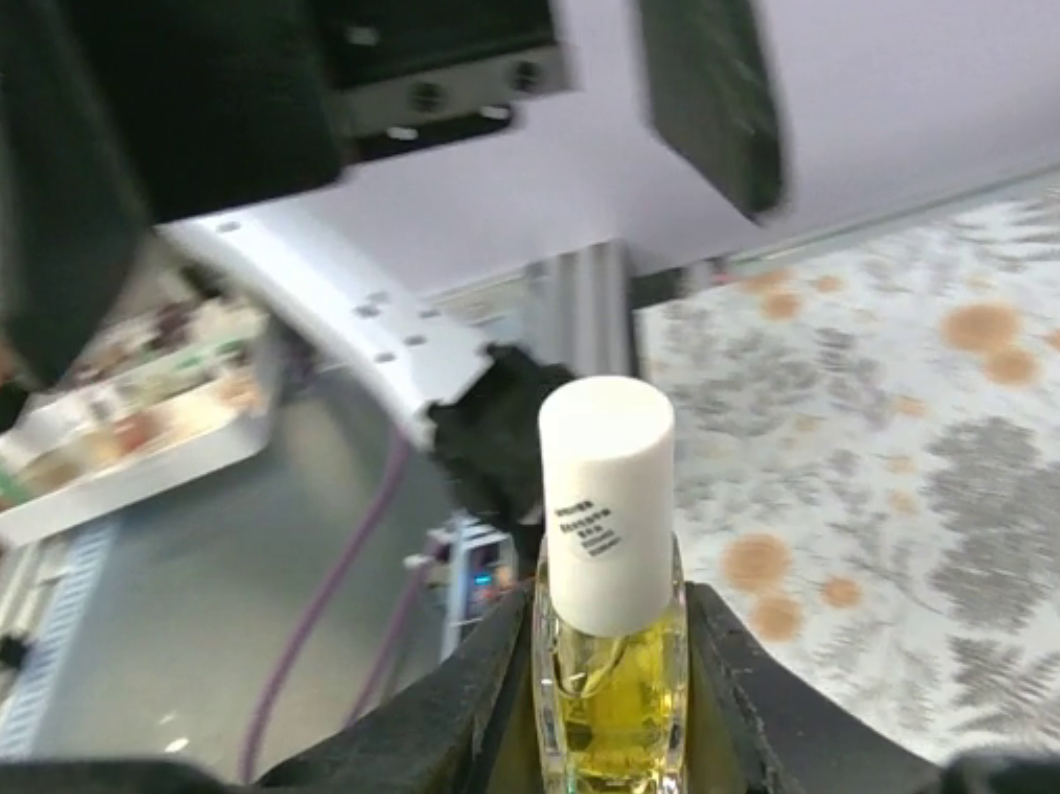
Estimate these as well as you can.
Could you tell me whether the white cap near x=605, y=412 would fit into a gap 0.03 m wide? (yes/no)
Yes.
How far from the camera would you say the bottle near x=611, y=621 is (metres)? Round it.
Close to 0.11 m.
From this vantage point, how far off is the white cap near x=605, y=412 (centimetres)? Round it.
Roughly 10 cm from the viewpoint.
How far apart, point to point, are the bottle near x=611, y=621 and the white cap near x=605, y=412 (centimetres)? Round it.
3 cm or so.
